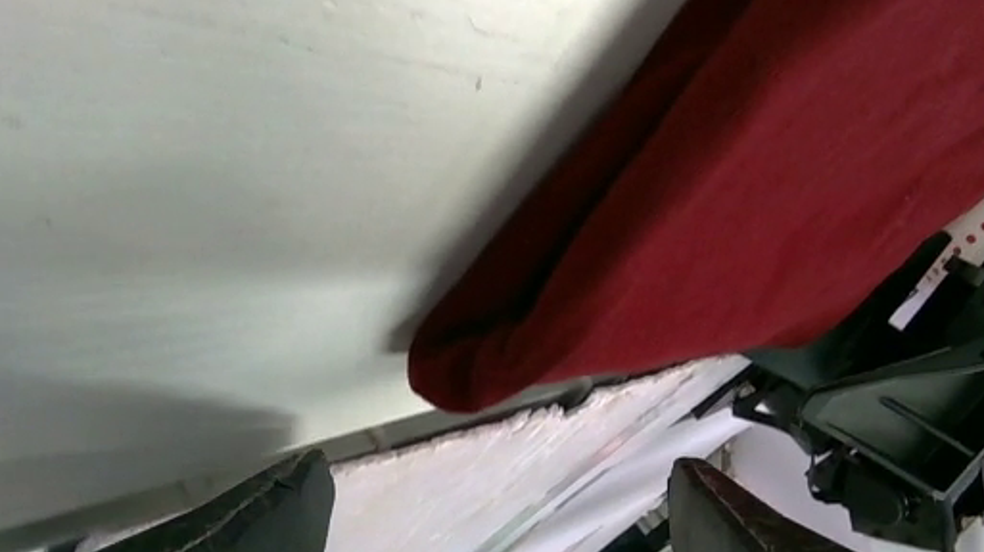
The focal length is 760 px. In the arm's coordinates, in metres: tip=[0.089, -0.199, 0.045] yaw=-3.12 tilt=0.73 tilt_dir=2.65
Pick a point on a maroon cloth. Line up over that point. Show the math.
Maroon cloth: pixel (704, 160)
Where the gripper would land: (449, 408)
Offset right in the image: about 0.054 m
Offset up in the image: about 0.041 m
Image right, in the arm's axes = (cos(yaw), sin(yaw)) = (cos(-3.12), sin(-3.12)) = (-1.000, -0.022)
Image up, in the arm's axes = (-sin(yaw), cos(yaw)) = (0.022, -1.000)
Move = offset right * image right + offset up * image up = 0.054 * (-1.000, -0.022) + 0.041 * (0.022, -1.000) = (-0.053, -0.042) m
Target = tip + move = (0.089, -0.199) + (-0.053, -0.042) = (0.036, -0.241) m
Distance to move = sqrt((-0.053)^2 + (-0.042)^2) = 0.068 m
Lined up already (within 0.02 m)? 0.068 >= 0.02, so no
